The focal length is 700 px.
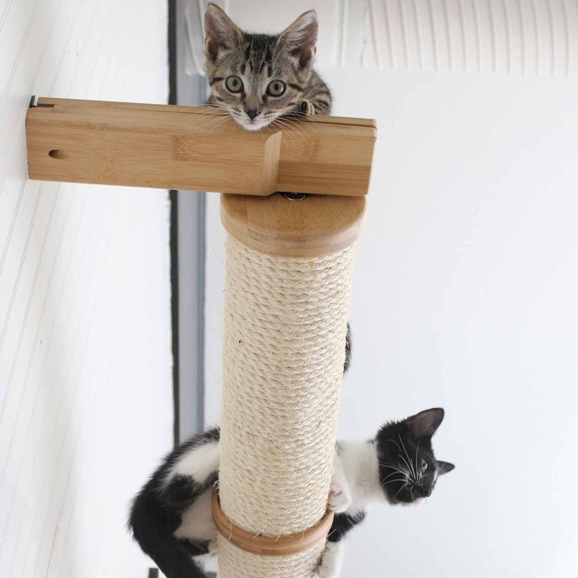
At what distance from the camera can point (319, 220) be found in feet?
2.08

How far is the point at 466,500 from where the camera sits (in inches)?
101

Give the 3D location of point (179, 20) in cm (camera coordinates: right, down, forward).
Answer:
(-20, -49, 128)

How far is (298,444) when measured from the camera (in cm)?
75

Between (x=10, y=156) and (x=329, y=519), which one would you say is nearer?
(x=10, y=156)

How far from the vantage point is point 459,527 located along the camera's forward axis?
2632 mm

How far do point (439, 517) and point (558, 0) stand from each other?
1940mm

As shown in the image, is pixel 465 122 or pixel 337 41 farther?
pixel 465 122

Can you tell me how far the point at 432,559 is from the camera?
2744 millimetres

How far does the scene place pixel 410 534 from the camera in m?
2.64

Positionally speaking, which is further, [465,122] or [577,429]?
[577,429]

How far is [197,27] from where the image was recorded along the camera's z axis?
4.33 ft

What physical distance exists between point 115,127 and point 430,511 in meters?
2.29

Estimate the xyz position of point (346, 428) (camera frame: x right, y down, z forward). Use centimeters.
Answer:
(19, 47, 236)

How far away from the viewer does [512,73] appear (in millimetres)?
1241

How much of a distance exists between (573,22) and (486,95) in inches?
18.7

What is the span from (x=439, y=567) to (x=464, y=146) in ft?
5.90

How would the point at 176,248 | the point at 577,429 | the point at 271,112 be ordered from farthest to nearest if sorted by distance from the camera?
the point at 577,429
the point at 176,248
the point at 271,112

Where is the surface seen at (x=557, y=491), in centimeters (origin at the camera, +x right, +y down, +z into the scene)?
(98, 74, 254)

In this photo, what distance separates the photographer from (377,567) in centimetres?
277

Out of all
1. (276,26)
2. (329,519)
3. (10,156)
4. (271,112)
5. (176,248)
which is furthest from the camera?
(176,248)

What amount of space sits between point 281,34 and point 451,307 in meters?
1.44

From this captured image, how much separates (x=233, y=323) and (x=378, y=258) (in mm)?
1289
